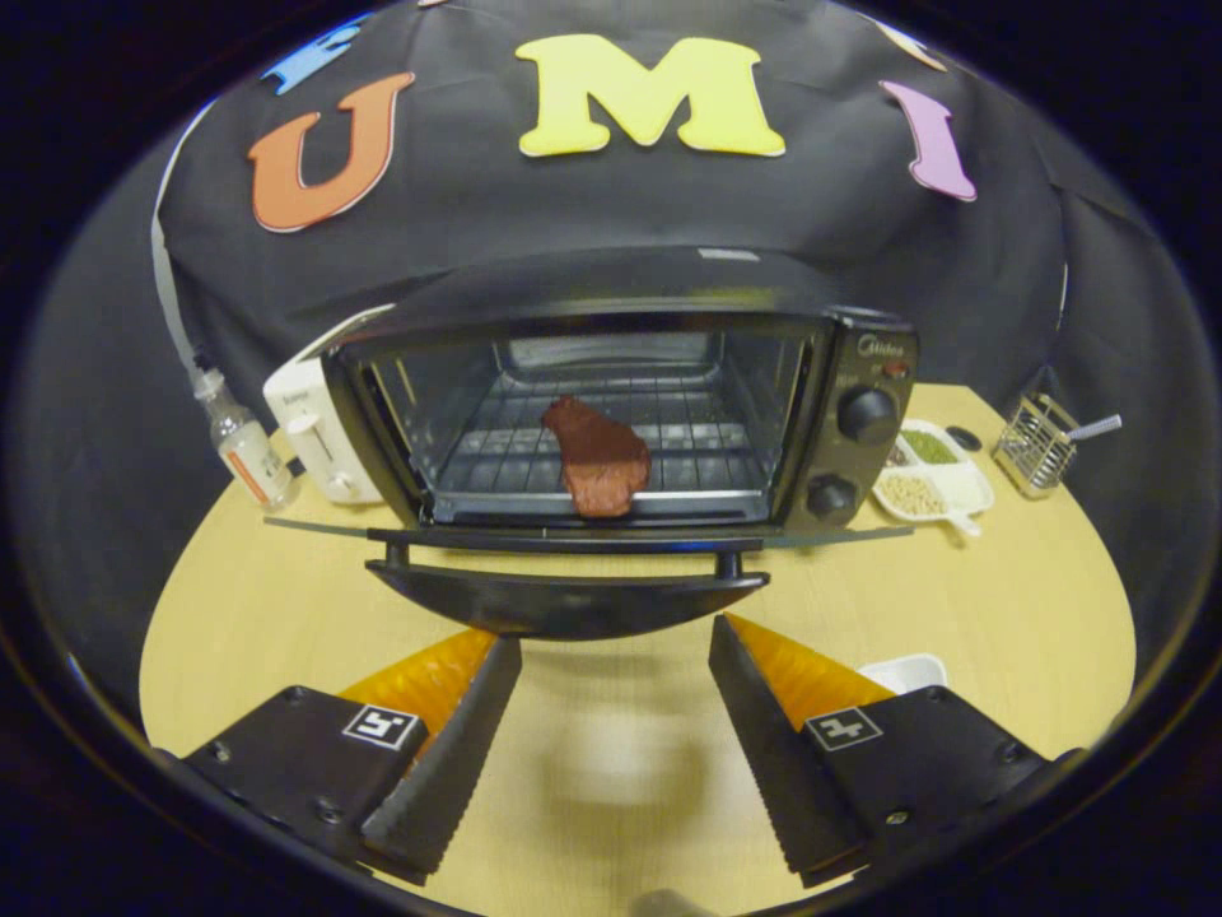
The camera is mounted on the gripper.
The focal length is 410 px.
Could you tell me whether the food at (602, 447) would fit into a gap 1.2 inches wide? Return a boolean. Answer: False
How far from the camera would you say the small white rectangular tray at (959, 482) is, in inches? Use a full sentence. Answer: The estimated depth of the small white rectangular tray at (959, 482) from the camera is 11.8 inches.
